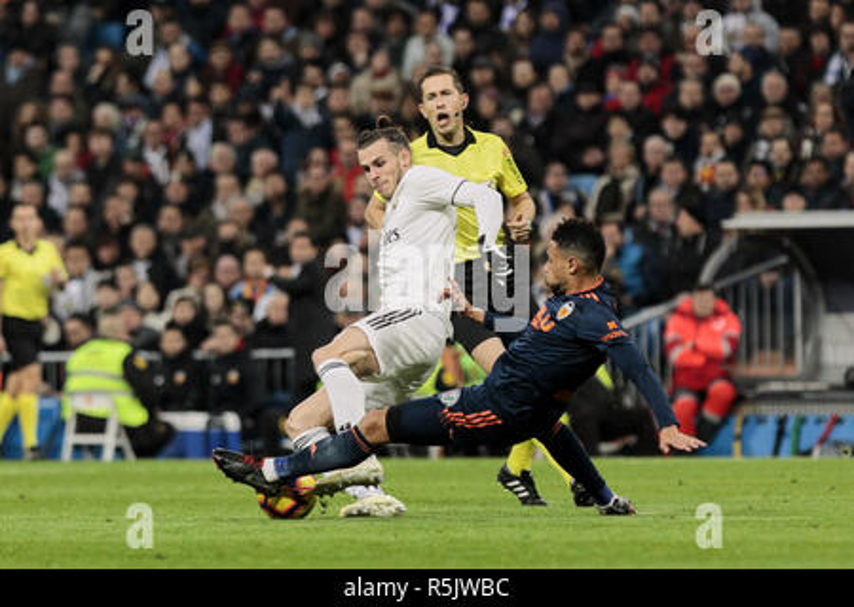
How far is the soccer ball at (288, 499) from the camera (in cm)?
1067.2
